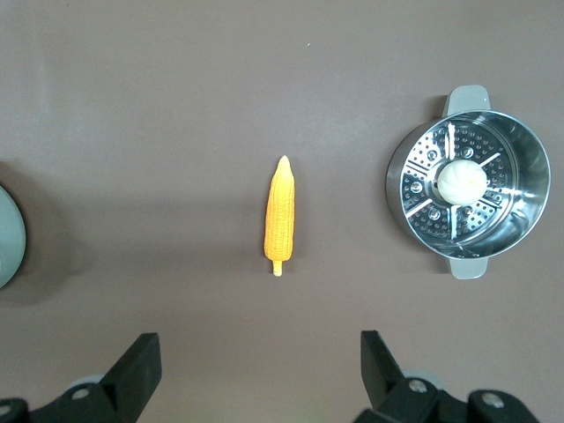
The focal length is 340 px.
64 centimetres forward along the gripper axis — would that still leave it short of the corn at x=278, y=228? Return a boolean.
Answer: false
